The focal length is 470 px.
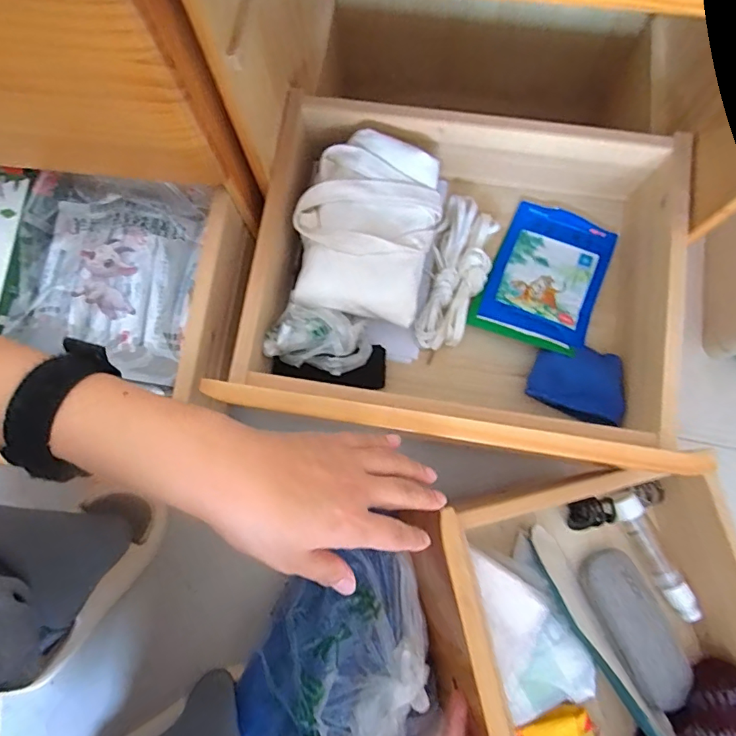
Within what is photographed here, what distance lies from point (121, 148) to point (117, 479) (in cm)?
27.9

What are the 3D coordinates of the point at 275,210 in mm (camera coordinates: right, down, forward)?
(-90, -153, 459)

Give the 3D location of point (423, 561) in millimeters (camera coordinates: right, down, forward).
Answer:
(61, 215, 523)

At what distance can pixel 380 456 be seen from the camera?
0.31 meters

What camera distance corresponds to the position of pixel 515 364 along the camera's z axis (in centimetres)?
50.2

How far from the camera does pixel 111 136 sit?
0.36 meters

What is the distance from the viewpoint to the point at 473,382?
51.1cm

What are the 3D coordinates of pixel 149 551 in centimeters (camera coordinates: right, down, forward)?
(-26.6, 22.4, 57.6)

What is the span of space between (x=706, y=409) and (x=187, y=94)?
2.250ft

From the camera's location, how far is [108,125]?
34.8 centimetres

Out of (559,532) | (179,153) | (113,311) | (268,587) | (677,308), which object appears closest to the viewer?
(179,153)

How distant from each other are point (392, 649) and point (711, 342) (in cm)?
55.6

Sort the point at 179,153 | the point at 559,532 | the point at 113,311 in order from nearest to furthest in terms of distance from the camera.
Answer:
the point at 179,153, the point at 113,311, the point at 559,532

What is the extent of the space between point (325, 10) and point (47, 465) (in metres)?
0.56

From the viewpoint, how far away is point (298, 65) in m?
0.49

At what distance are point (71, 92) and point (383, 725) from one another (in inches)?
22.37

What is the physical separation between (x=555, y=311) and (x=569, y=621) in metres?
0.32

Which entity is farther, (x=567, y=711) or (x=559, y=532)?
(x=559, y=532)

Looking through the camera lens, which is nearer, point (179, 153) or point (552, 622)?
point (179, 153)

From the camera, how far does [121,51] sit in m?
0.28

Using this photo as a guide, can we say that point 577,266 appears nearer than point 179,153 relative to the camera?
No

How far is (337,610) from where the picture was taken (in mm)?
451

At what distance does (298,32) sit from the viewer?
0.48 meters
